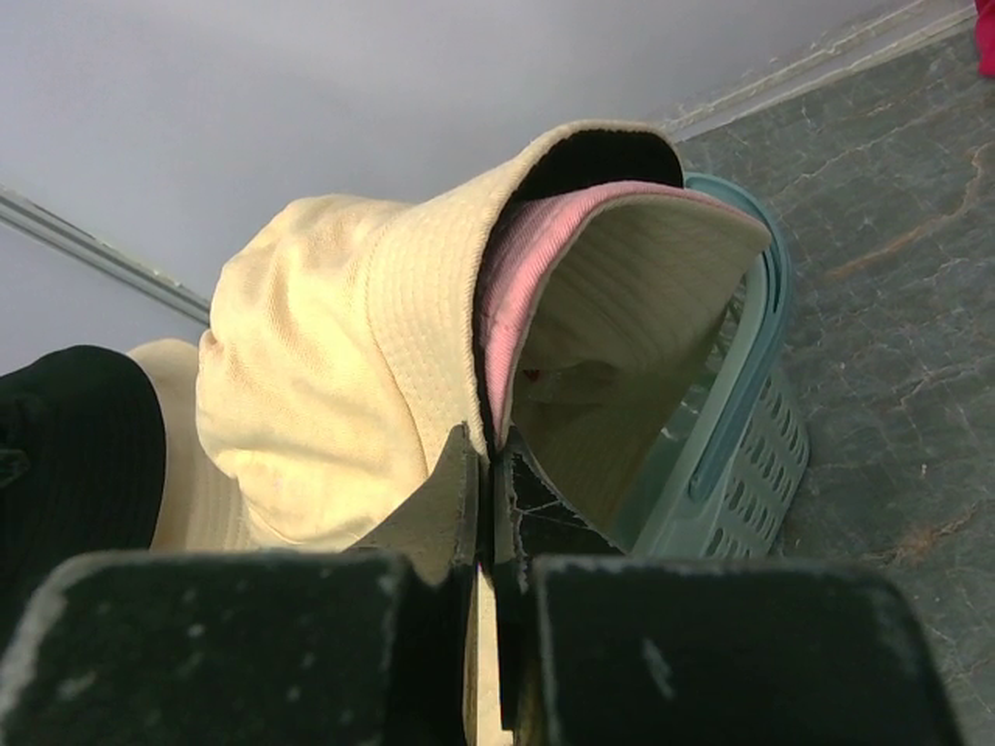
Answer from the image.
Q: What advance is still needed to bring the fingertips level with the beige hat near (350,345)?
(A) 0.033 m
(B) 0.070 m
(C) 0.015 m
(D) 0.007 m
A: A
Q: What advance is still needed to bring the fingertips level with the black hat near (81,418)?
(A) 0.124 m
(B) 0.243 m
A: A
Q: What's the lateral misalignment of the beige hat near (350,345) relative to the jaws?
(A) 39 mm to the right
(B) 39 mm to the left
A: B
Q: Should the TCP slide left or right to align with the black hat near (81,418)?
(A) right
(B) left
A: B
